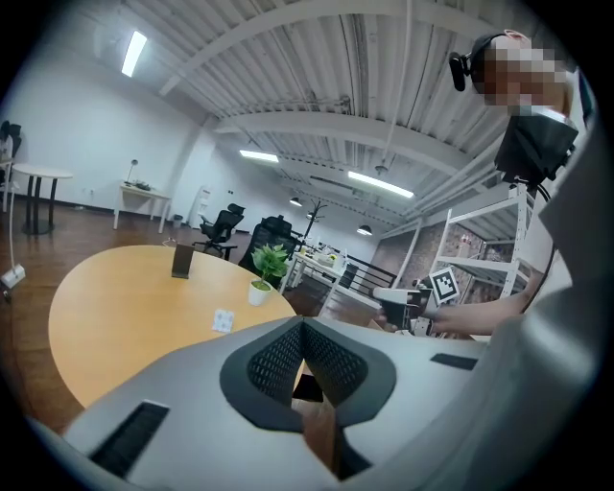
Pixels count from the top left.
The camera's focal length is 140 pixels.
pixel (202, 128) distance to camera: 2.58 metres
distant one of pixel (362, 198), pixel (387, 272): pixel (362, 198)
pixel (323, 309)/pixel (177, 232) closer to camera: pixel (323, 309)
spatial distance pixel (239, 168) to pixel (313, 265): 4.36 metres
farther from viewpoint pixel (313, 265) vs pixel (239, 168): pixel (239, 168)
